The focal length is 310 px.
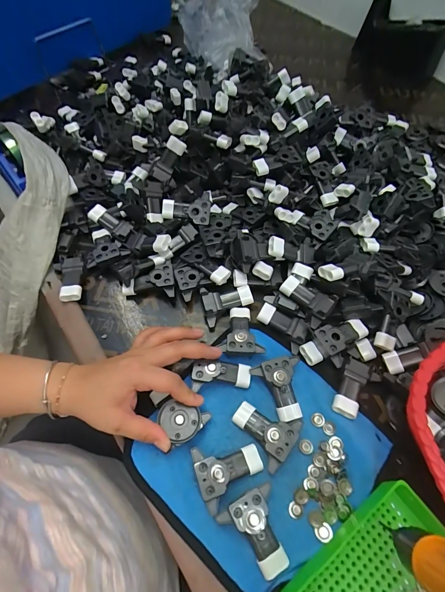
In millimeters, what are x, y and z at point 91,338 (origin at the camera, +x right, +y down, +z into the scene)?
(-159, 52, 377)

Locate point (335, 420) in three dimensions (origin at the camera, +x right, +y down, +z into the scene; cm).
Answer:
(12.3, 13.5, 33.7)

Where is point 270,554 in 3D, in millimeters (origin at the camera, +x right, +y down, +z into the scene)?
(42, 226, 271)

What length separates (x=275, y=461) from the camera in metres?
0.303

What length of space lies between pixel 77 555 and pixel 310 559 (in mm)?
197

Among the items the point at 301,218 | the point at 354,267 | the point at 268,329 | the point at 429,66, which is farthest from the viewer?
the point at 429,66

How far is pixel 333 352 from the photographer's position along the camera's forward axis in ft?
1.128

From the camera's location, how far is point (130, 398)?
0.963 feet

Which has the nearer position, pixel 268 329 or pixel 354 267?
pixel 354 267

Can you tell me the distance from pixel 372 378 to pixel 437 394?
0.065 meters

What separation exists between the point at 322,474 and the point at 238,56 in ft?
2.035

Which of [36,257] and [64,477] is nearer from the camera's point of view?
[64,477]

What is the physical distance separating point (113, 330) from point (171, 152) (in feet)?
0.864

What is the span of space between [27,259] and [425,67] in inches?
34.62

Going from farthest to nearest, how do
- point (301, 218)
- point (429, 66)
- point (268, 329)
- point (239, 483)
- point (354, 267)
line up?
point (429, 66) → point (301, 218) → point (268, 329) → point (354, 267) → point (239, 483)

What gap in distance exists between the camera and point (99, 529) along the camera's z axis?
281 mm

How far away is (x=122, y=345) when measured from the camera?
37.3 centimetres

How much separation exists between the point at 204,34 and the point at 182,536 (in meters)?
0.768

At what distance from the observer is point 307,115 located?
0.516m

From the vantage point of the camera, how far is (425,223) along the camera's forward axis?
0.458 meters

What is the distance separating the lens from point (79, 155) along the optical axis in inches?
19.24

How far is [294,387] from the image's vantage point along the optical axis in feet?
1.158

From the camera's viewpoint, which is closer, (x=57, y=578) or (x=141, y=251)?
(x=57, y=578)
